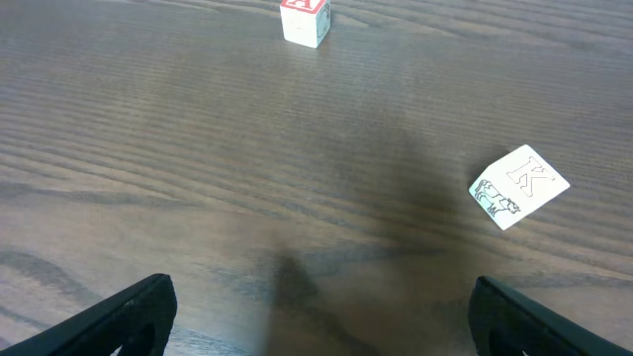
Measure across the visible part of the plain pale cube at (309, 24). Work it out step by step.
Actual size ≈ 3.8 cm
Endpoints: (282, 24), (329, 24)
Apparent size = 329 − 282 = 47 px
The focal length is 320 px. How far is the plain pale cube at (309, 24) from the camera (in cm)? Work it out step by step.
Depth = focal length × actual size / apparent size = 320 × 3.8 / 47 = 25.9 cm
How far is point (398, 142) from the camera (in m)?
0.215
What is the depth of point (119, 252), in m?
0.185
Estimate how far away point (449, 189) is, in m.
0.198
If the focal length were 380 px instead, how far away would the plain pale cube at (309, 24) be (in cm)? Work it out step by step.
Depth = focal length × actual size / apparent size = 380 × 3.8 / 47 = 30.7 cm
